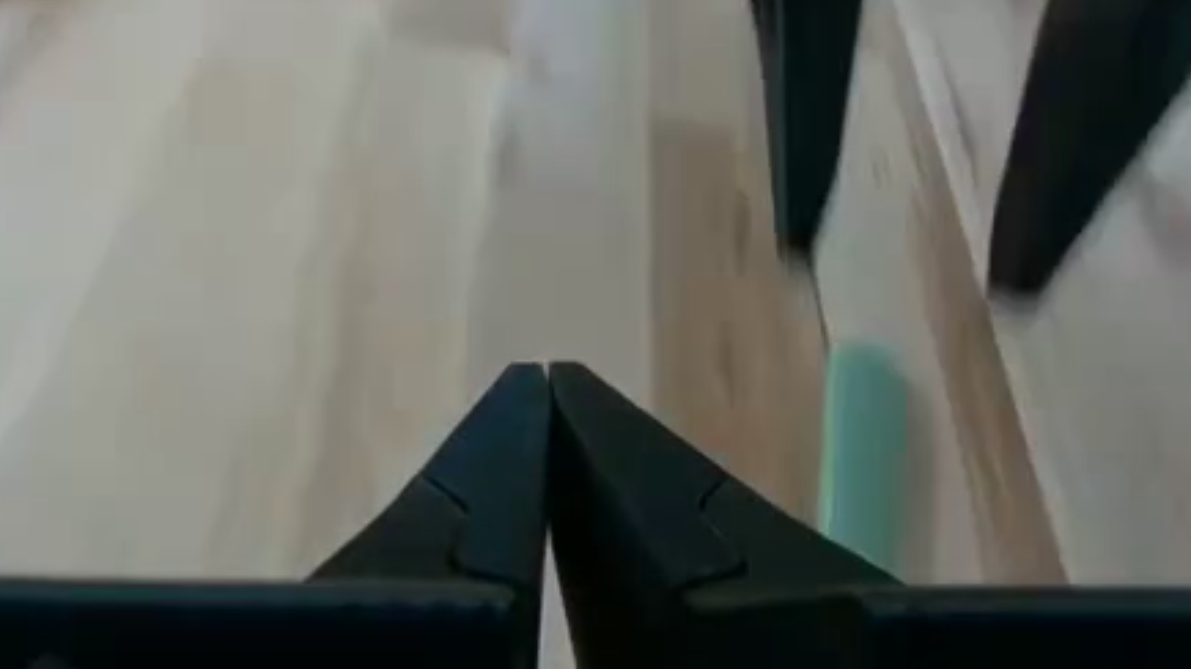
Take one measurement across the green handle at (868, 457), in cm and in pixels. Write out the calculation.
Actual size ≈ 1.9 cm
Edge pixels: (825, 455), (910, 459)
Apparent size = √((910 − 825)² + (459 − 455)²) = 85 px
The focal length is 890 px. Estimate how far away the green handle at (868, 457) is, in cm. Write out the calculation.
Depth = focal length × actual size ÷ apparent size = 890 × 1.9 ÷ 85 = 19.9 cm
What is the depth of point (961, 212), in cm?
24.9
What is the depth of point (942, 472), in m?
0.197
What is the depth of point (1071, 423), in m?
0.208
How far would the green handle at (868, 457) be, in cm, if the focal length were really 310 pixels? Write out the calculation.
Depth = focal length × actual size ÷ apparent size = 310 × 1.9 ÷ 85 = 6.9 cm
